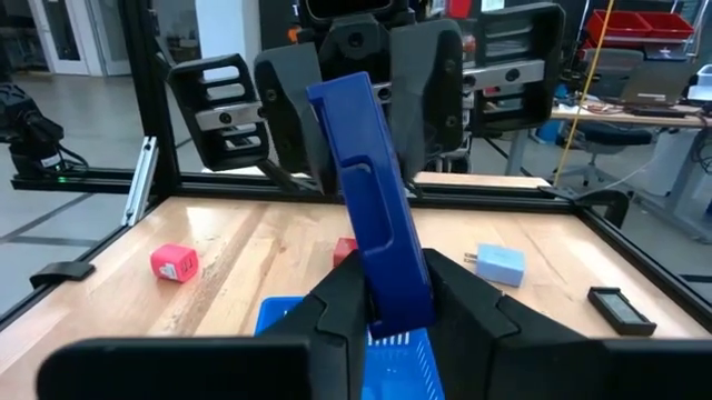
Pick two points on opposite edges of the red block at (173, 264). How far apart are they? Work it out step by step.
Real size ≈ 3.7 cm
Edges: (170, 279), (177, 246)
Size in the image = √((177 − 170)² + (279 − 246)²) = 34 px
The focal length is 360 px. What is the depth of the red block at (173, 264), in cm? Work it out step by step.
Distance from the camera = focal length × real size ÷ size in the image = 360 × 3.7 ÷ 34 = 39.2 cm
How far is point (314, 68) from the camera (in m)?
0.157
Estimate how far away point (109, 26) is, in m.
4.872
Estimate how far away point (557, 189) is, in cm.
65.6
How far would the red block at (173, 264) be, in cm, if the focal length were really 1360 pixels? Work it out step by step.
Distance from the camera = focal length × real size ÷ size in the image = 1360 × 3.7 ÷ 34 = 148.0 cm
